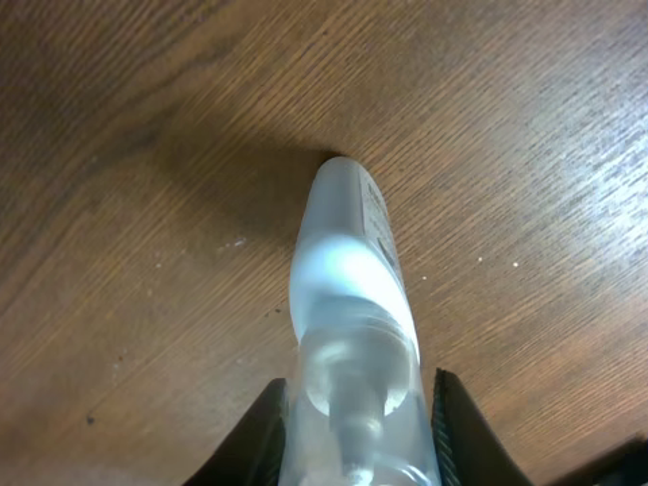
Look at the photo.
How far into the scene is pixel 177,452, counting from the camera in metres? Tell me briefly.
Around 0.275 metres.
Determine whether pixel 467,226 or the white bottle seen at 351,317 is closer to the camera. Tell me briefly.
The nearer one is the white bottle seen at 351,317.
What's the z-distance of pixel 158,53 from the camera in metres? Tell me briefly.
0.179 metres.
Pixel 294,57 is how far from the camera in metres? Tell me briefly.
The camera is 0.178 metres from pixel 294,57.
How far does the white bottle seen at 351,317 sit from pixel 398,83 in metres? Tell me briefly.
~0.115 metres
